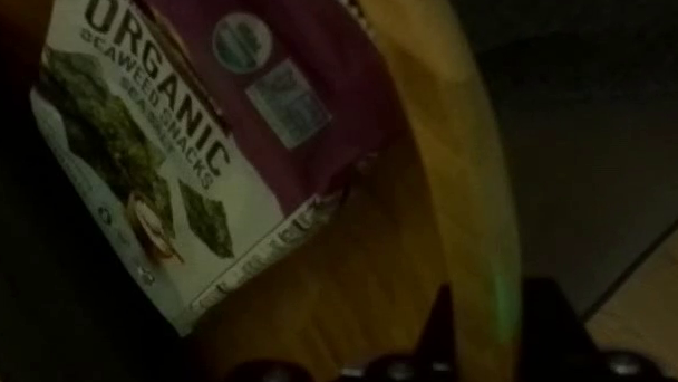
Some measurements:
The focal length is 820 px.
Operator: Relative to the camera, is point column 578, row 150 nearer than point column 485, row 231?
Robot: Nope
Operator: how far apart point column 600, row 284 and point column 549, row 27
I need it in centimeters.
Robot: Approx. 23.1 cm
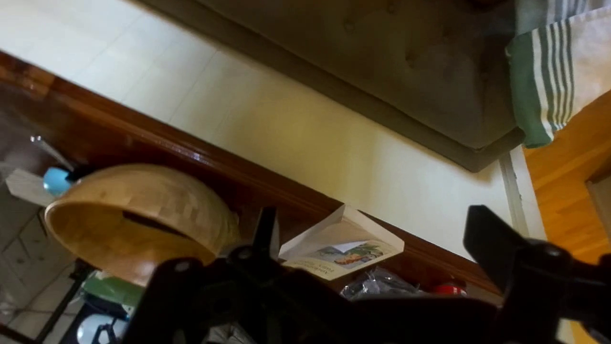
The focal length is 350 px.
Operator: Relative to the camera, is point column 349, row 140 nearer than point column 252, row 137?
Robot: Nope
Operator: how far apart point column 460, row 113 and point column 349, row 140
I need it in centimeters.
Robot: Approx. 26.2 cm
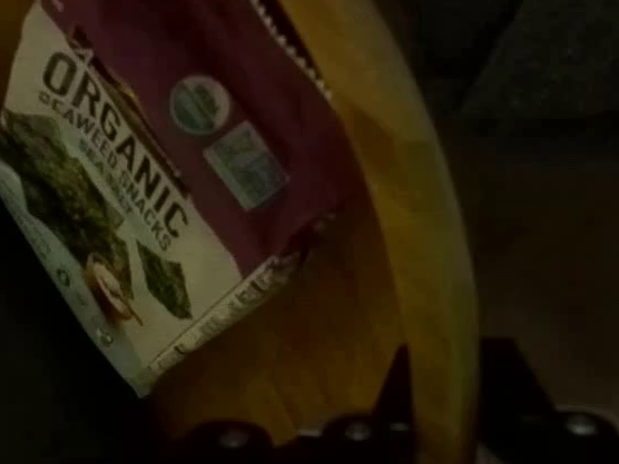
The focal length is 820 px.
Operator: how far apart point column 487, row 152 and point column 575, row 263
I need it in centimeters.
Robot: Approx. 10.8 cm
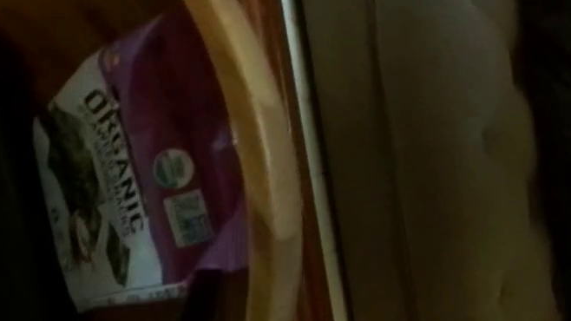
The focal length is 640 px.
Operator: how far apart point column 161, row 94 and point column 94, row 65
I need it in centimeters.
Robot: Approx. 3.2 cm
